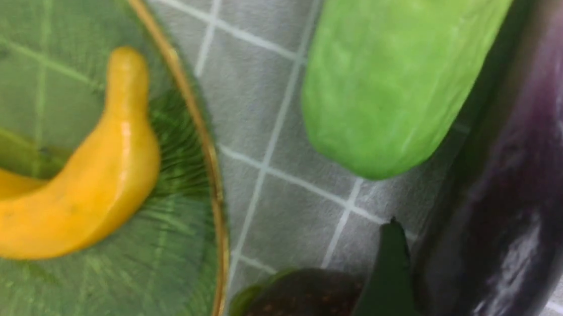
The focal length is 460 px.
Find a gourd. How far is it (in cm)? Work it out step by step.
Position in the image: (402, 70)
Endpoints: (322, 9), (475, 81)
Span in the image = sqrt((475 - 322)^2 + (81 - 9)^2) = 169 px
True span: about 4.7 cm
Distance from the camera = focal length * true span / span in the image = 460 * 4.7 / 169 = 12.8 cm
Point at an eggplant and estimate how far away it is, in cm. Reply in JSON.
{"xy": [533, 160], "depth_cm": 12.6}
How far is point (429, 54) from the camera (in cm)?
11.7
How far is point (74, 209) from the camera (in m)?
0.187
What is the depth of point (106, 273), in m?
0.245
